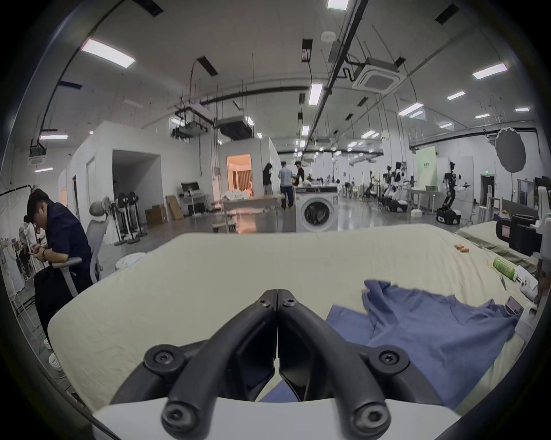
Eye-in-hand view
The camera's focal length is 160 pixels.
**Give me the range from the camera to point (166, 327).
A: 20 cm
B: 9 cm
C: 29 cm
D: 14 cm**
C

**If I'm looking through this camera, how far away is point (149, 266)?
A: 29 cm
B: 60 cm**
B

**What's the z-distance of point (220, 138) from the camera?
A: 1437 cm
B: 325 cm
C: 154 cm
D: 683 cm**
D

**70 cm — is point (203, 316) closer than that to the camera?
A: No
B: Yes**
B

**distance from camera to point (406, 164)?
A: 296 cm
B: 534 cm**
B

**Tell me the distance between the camera and point (393, 125).
A: 512 cm
B: 285 cm**
A

**Give an estimate of the distance between point (152, 220) and point (166, 327).
A: 578 cm
B: 290 cm
C: 1153 cm**
A

**Judging from the image, how far is point (149, 266) from point (203, 316)?
A: 48 cm
B: 23 cm**
A

